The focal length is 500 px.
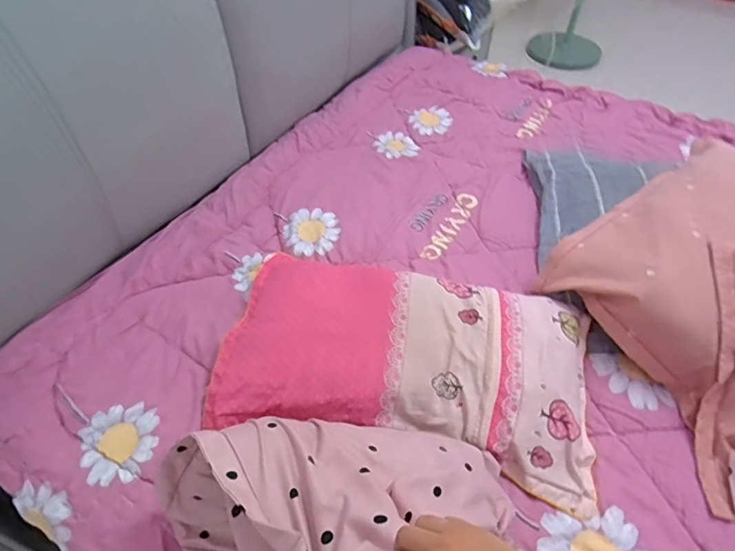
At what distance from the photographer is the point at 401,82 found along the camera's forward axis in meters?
1.632

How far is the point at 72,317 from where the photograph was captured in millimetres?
1002

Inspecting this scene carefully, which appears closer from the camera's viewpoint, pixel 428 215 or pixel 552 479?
pixel 552 479

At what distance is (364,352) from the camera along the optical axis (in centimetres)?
86.8

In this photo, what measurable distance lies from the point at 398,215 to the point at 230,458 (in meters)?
0.756

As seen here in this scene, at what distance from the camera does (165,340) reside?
38.36 inches

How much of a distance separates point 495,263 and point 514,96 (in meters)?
0.698

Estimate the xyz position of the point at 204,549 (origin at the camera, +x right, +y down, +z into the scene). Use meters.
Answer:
(-0.234, 0.395, 0.728)

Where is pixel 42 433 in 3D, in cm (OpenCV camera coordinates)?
(-54.2, 26.4, 84.2)

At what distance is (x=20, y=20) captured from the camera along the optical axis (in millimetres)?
767

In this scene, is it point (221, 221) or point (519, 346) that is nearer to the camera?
point (519, 346)

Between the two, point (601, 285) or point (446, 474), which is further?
point (601, 285)

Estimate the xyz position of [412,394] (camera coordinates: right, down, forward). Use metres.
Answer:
(0.076, 0.200, 0.844)

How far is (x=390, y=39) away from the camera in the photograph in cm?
179.3

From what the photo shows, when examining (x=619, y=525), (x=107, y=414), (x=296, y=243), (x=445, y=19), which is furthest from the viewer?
(x=445, y=19)

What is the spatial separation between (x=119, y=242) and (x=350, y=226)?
1.604 ft

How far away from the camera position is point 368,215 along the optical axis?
3.954 feet

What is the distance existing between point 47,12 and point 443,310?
81.3cm

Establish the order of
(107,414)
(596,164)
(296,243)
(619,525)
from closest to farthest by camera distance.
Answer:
(619,525)
(107,414)
(296,243)
(596,164)

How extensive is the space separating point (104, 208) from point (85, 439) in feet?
1.376

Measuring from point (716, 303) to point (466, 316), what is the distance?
41.9 centimetres

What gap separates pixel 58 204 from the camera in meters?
0.906

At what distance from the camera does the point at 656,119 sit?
1.468 meters
